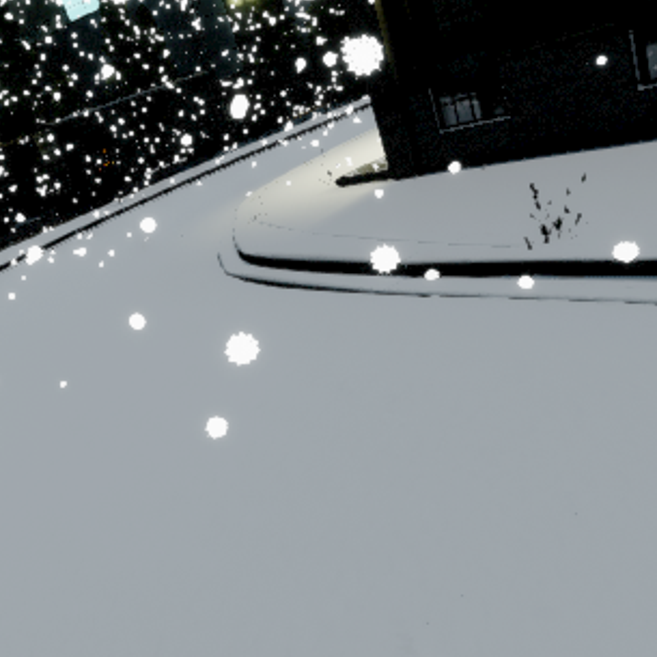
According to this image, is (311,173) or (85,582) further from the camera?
(311,173)

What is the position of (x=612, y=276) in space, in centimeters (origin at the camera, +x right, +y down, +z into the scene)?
(255, -48, 710)

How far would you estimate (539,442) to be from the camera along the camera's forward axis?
4940 millimetres

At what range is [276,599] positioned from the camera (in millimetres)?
4050

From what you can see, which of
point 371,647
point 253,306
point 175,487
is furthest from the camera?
point 253,306

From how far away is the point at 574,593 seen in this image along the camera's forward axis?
3.66 metres

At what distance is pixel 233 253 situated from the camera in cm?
1361

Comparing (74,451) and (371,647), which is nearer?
(371,647)

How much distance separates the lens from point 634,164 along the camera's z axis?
996 cm

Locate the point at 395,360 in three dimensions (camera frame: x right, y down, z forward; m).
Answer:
(0.58, 0.31, 6.81)

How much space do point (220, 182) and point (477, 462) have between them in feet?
85.1

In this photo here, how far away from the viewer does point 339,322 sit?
27.2ft

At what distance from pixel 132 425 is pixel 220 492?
7.01 feet

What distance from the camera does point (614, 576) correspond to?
3708 mm

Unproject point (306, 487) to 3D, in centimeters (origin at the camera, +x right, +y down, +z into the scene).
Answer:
(-19, 116, 508)

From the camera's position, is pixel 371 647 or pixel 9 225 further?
pixel 9 225

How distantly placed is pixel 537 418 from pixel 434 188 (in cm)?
785

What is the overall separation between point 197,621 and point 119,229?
23.0 meters

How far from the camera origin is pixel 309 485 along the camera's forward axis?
16.7 feet

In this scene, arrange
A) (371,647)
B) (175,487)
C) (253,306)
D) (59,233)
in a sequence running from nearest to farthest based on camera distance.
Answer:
1. (371,647)
2. (175,487)
3. (253,306)
4. (59,233)

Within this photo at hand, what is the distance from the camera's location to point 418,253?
29.3 feet

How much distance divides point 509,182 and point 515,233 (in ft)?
9.41

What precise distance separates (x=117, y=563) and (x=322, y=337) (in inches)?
152
